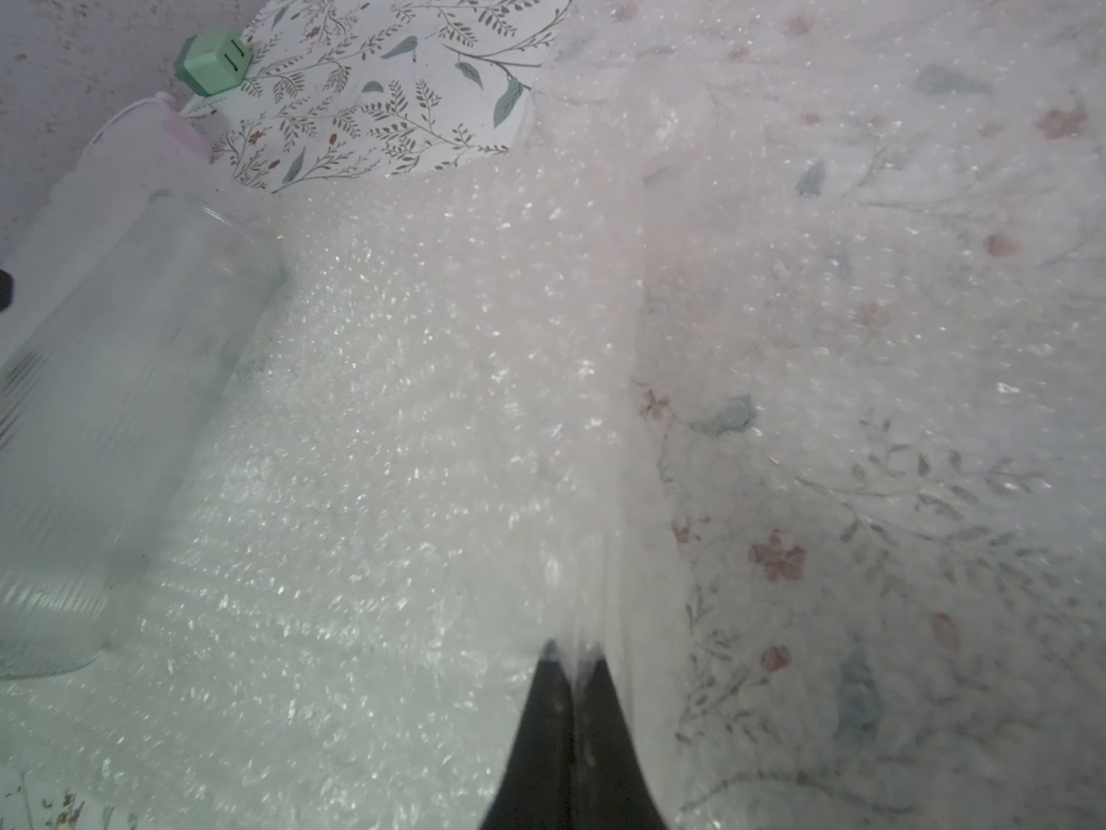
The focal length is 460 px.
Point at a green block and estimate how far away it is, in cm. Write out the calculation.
Location: (212, 61)
Opposite edges: (176, 74), (247, 50)
Apparent size = √((247 - 176)² + (74 - 50)²) = 75 px
Real size ≈ 6.1 cm
Distance from the camera = focal length × real size / apparent size = 460 × 6.1 / 75 = 37.4 cm
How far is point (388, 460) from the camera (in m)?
0.207
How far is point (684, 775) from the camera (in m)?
0.144
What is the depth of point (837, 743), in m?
0.137
